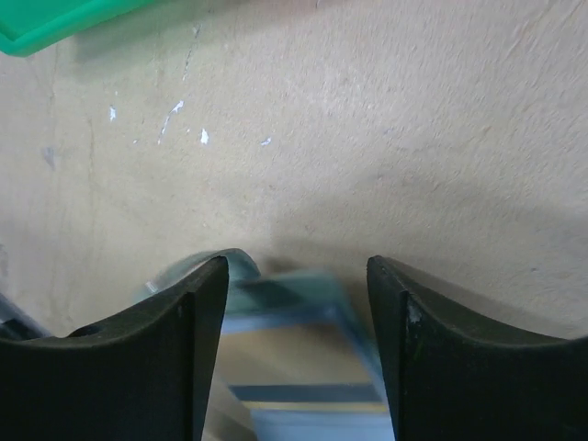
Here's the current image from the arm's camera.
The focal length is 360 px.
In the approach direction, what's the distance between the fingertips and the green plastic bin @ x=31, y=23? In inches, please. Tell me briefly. Something like 3.7 inches.
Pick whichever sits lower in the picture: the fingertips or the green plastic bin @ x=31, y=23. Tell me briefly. In the picture, the fingertips appear lower than the green plastic bin @ x=31, y=23.
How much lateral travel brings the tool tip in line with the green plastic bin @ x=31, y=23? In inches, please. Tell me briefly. Something like 4.8 inches left.
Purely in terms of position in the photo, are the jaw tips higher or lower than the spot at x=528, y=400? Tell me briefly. The jaw tips are higher in the photo.
